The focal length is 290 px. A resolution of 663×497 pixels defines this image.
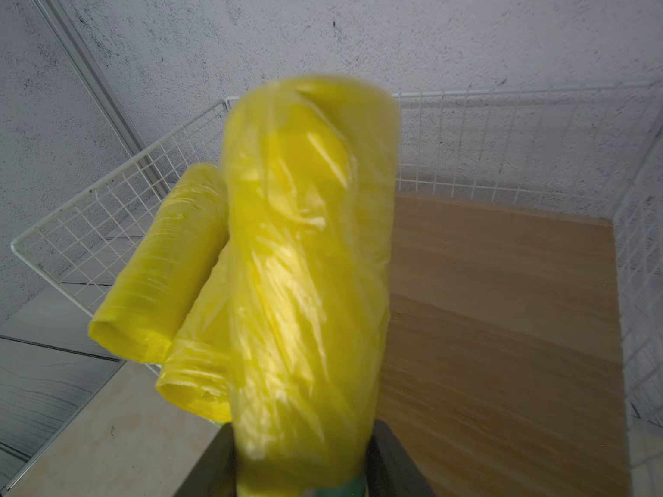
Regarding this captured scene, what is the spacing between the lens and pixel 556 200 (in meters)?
0.34

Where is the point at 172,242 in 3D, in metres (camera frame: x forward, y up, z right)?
(0.170, 0.003, -0.098)

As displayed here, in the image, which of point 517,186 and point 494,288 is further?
point 517,186

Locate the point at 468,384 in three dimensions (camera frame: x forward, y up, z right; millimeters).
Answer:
(139, -59, 63)

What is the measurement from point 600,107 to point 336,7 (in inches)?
10.23

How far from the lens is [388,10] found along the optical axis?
29.8 centimetres

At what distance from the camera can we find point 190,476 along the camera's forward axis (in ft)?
0.21

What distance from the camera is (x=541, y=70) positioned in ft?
0.92

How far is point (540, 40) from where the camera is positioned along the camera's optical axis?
267 mm

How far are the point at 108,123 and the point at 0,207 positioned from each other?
0.24 meters

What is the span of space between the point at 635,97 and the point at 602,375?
9.71 inches

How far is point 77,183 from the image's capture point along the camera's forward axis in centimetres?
55.7

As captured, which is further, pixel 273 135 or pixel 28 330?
pixel 28 330

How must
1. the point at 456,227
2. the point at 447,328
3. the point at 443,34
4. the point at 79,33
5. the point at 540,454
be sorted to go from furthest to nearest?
the point at 79,33, the point at 443,34, the point at 456,227, the point at 447,328, the point at 540,454

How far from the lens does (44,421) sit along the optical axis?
564 millimetres

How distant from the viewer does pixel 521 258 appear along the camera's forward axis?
0.18 metres

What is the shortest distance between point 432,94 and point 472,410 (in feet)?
0.95

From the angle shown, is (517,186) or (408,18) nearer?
(408,18)

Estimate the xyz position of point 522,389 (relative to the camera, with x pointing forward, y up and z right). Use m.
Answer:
(0.134, -0.059, 0.084)

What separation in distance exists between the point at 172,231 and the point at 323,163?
5.89 inches

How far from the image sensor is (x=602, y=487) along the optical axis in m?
0.11

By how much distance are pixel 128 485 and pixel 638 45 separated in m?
0.84

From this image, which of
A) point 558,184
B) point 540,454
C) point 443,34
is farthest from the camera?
point 558,184
